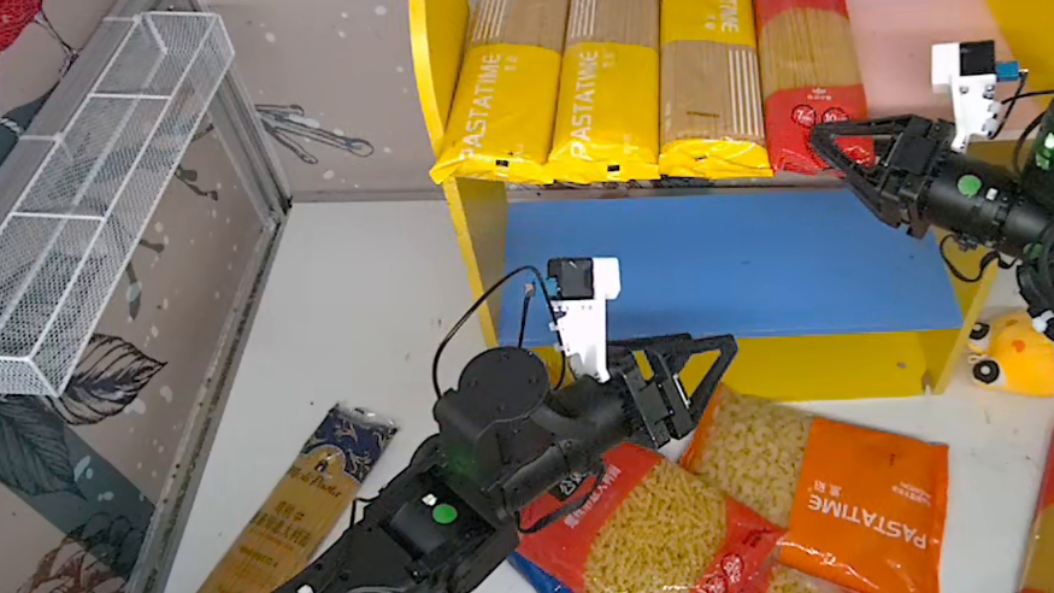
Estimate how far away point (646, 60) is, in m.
0.753
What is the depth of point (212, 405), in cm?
107.9
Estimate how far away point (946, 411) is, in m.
1.011
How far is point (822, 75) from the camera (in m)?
0.723
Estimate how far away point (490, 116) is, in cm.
69.4
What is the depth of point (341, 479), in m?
0.931
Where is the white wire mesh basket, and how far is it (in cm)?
(129, 131), 86.9 cm
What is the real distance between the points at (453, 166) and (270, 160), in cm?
68.5
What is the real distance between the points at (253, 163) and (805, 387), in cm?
80.0
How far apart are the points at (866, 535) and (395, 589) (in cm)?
52.8
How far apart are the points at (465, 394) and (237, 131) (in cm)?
79.5
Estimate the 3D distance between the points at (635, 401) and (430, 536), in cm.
16.0
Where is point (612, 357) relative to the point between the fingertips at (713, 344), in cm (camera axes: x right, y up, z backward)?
-7.8, -0.5, 5.3
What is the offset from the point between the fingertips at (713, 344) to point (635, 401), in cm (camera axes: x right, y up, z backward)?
-6.1, -3.3, 8.5
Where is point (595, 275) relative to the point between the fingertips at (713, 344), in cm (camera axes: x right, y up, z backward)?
-9.0, 5.5, 5.6
